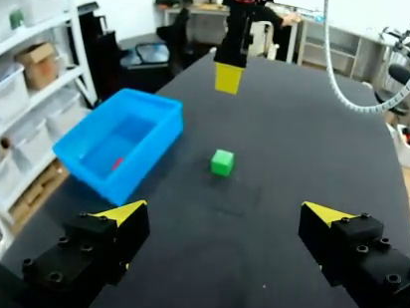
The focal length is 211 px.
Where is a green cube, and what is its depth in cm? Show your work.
Position in the image: (222, 164)
Endpoints: (219, 175), (224, 150)
Size in pixels = √((224 − 219)² + (175 − 150)²) = 25 px
True size ≈ 4.5 cm
Depth = focal length × true size ÷ size in pixels = 211 × 4.5 ÷ 25 = 38.0 cm
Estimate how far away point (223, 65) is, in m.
0.180
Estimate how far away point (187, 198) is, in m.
0.322
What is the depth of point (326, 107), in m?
0.557
